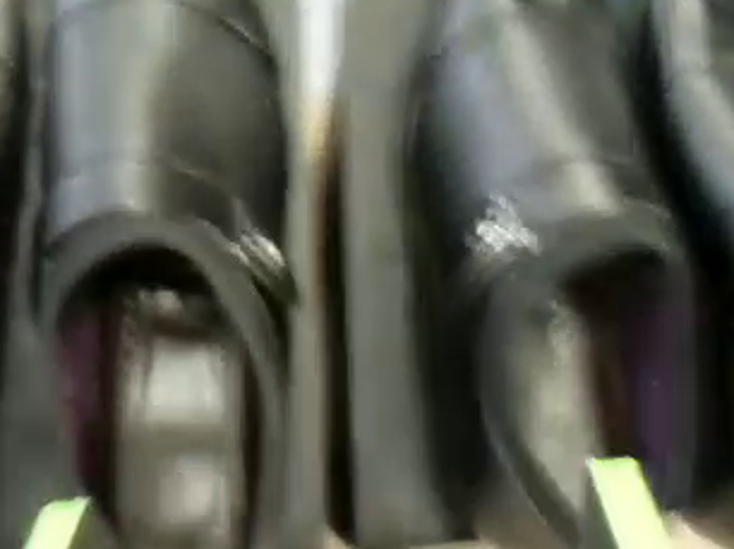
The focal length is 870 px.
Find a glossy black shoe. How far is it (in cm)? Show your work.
Location: (164, 281)
Endpoints: (41, 239), (279, 239)
Size in the image = 279 - 41 = 238 px
Real size ≈ 7.4 cm
Depth = focal length × real size / size in the image = 870 × 7.4 / 238 = 27.1 cm
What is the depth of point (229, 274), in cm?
24.9
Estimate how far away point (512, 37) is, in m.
0.320
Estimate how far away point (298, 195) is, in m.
0.344
